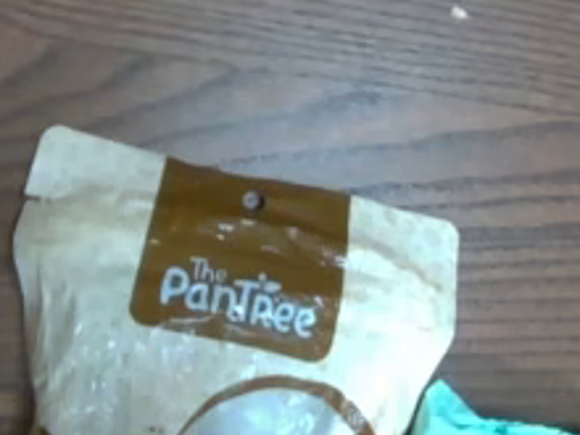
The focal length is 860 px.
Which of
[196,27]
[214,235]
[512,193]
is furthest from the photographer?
[512,193]

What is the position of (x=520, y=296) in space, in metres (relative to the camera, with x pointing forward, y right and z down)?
(0.334, 0.090, 0.031)

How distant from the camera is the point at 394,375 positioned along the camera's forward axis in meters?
0.30

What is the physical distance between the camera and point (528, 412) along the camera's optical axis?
33.4 cm

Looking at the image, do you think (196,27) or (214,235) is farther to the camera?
(196,27)

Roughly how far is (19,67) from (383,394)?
17.3 cm

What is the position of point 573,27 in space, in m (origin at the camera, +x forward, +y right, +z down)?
(0.340, 0.112, -0.075)

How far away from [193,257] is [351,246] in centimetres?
5.8

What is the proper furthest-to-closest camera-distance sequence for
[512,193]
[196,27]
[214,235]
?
[512,193], [196,27], [214,235]

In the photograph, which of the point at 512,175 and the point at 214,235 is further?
the point at 512,175

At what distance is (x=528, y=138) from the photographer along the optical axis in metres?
0.34

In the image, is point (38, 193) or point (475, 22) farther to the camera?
point (475, 22)

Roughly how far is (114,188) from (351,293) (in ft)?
0.30

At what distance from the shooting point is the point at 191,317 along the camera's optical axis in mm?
280

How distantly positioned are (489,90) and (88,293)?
0.17 metres

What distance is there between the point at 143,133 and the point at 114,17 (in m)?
0.04

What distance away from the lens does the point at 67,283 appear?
0.28 meters

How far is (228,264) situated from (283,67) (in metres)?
0.08

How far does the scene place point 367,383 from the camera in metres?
0.30

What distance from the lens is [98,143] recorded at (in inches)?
12.02

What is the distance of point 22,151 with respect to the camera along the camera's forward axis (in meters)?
0.30

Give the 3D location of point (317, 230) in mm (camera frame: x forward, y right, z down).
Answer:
(305, 10, 5)

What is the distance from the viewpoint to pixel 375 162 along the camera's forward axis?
325mm
